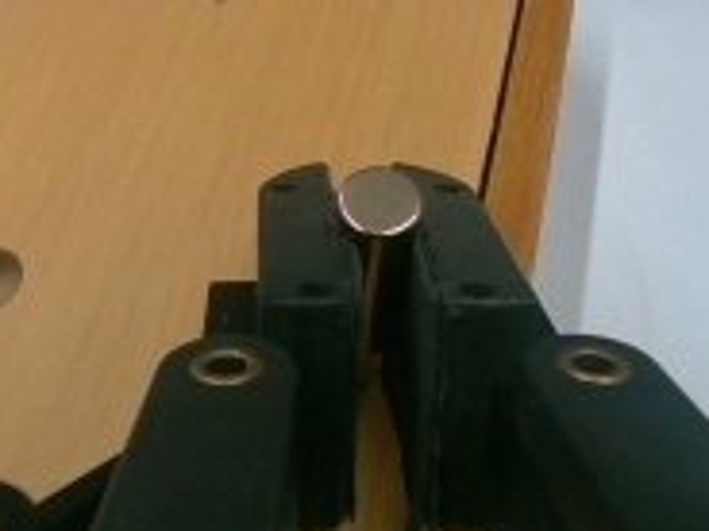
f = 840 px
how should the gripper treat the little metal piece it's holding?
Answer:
keep a steady, firm grip so it doesn't slip out or tilt.
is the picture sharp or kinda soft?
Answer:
kinda soft and blurry
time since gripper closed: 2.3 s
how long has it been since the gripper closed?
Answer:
it's been 2.3 seconds since the gripper closed.
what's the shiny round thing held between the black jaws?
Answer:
it looks like a small metal piece with a flat, round silver top.
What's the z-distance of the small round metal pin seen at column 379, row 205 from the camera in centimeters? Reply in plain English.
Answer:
About 9.4 centimetres from the camera.
